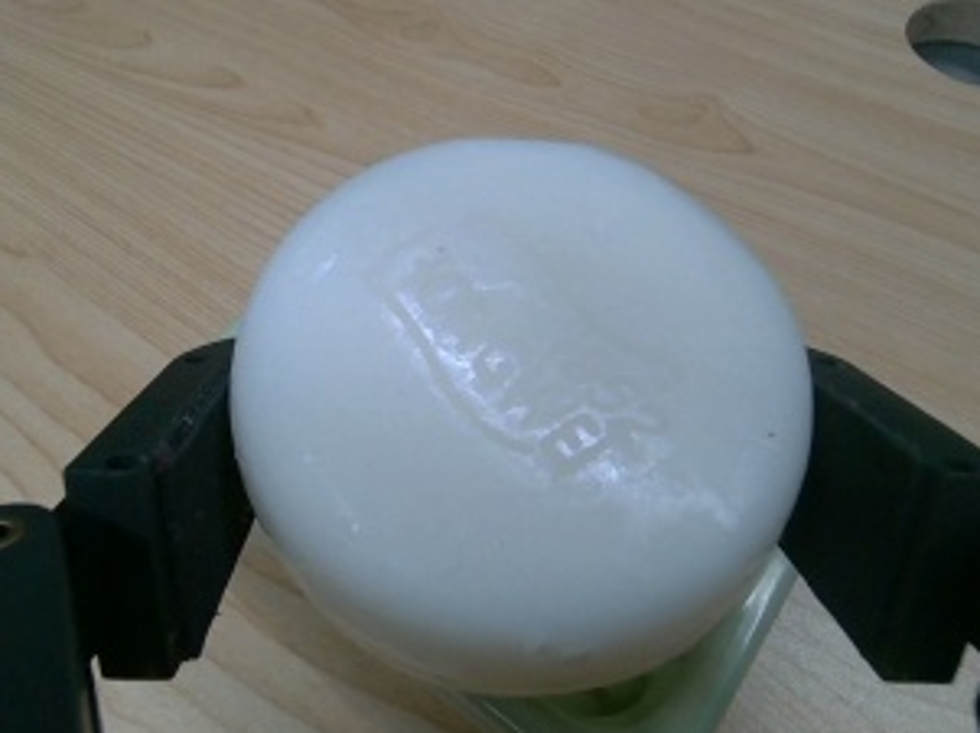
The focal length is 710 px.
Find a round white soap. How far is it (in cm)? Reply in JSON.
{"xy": [522, 386], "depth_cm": 7.0}
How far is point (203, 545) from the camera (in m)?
0.076
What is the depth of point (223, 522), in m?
0.081
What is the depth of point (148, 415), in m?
0.076
